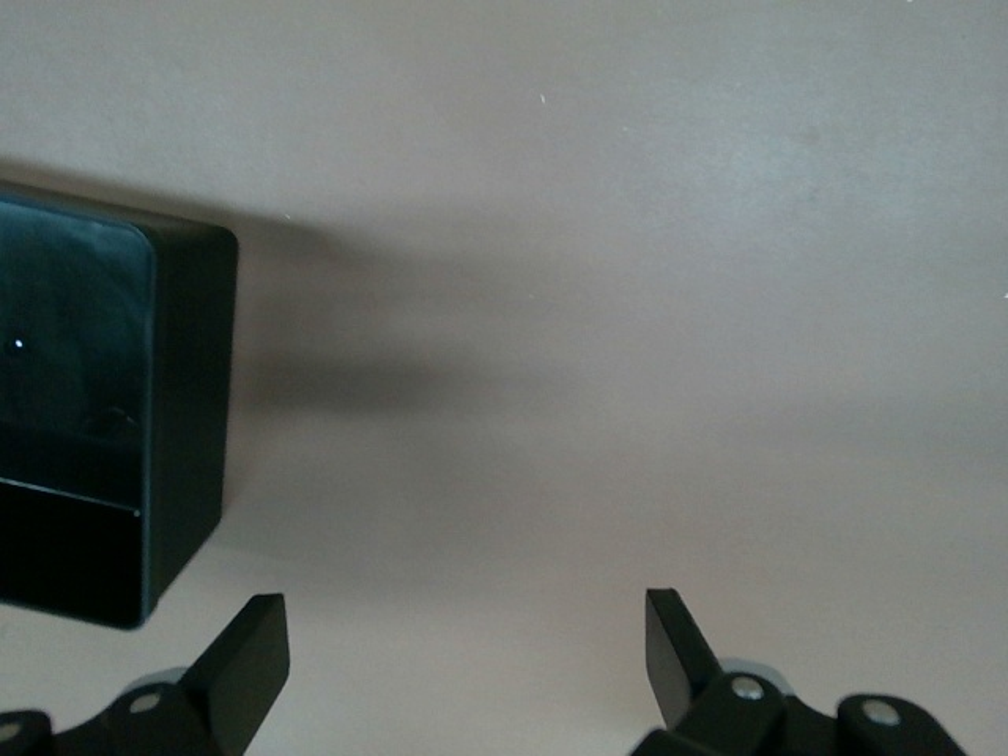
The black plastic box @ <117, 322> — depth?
402 mm, roughly.
